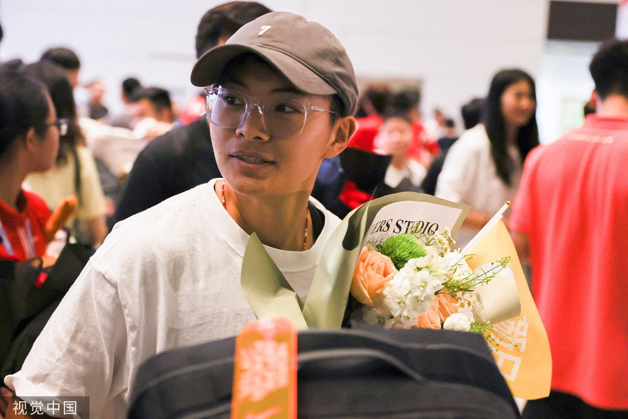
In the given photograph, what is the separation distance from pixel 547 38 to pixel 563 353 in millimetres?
8555

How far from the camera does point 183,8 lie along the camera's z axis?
9.41 metres

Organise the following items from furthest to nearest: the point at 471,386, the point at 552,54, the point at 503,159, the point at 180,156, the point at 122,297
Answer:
the point at 552,54
the point at 503,159
the point at 180,156
the point at 122,297
the point at 471,386

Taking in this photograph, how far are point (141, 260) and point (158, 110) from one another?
4.02 meters

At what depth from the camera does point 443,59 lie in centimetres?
985

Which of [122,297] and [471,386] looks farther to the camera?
[122,297]

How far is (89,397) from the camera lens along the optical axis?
3.36 feet

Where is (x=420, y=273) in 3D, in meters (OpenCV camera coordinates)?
(0.17, 0.10, 0.95)

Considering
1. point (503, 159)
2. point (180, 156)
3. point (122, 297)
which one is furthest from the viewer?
point (503, 159)

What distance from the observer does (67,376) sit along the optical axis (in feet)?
3.23

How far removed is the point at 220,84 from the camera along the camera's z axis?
1.09 m

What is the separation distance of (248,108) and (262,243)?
267 millimetres

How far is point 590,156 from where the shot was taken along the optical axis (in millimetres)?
2168

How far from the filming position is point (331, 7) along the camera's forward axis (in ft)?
31.5

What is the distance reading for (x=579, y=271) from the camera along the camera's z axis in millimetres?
2227

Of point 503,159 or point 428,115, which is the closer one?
point 503,159

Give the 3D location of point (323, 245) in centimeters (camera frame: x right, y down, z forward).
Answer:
(2, 7, 123)

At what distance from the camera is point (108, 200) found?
3.83 m

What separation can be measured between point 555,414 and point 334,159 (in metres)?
1.38

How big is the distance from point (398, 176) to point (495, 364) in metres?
3.49

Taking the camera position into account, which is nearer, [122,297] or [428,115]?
[122,297]

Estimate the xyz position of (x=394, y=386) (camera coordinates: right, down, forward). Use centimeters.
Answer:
(9, 20, 70)

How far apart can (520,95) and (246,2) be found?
179 cm
